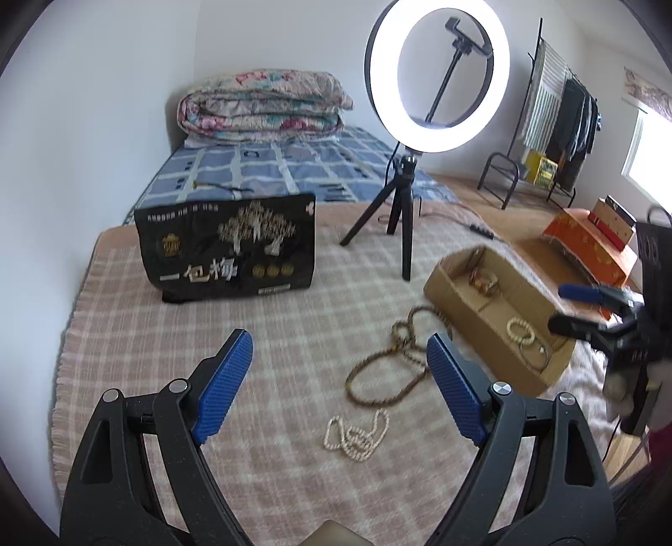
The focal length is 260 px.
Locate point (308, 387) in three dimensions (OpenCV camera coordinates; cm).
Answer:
(-3.2, 14.0, 27.0)

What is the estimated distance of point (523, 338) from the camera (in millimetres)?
345

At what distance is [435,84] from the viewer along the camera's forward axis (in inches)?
55.95

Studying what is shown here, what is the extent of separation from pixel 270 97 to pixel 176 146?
1.561ft

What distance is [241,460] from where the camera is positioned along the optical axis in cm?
19.2

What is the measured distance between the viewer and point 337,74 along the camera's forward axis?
1.248 meters

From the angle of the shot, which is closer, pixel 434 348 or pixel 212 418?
pixel 212 418

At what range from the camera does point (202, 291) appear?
0.326 metres

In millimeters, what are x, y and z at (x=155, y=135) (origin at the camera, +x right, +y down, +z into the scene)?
(-633, -450, 658)

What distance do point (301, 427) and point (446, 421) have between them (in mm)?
170

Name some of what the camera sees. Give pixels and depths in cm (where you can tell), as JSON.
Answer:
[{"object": "white pearl necklace", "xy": [357, 433]}, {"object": "black snack bag", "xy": [229, 246], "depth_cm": 31.1}, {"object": "shallow cardboard box", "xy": [458, 294], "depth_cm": 32.7}, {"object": "long brown bead necklace", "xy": [389, 363]}, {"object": "blanket", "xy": [168, 336], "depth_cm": 28.1}, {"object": "black tripod", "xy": [399, 210]}]

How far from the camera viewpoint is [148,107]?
1.811 ft

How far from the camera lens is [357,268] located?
43.7 centimetres

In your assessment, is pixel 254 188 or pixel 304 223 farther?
pixel 254 188

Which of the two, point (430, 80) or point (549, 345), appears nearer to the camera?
point (549, 345)

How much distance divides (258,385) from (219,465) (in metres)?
0.107

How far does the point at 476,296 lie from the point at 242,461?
16.91 inches

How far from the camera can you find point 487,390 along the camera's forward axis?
7.0 centimetres
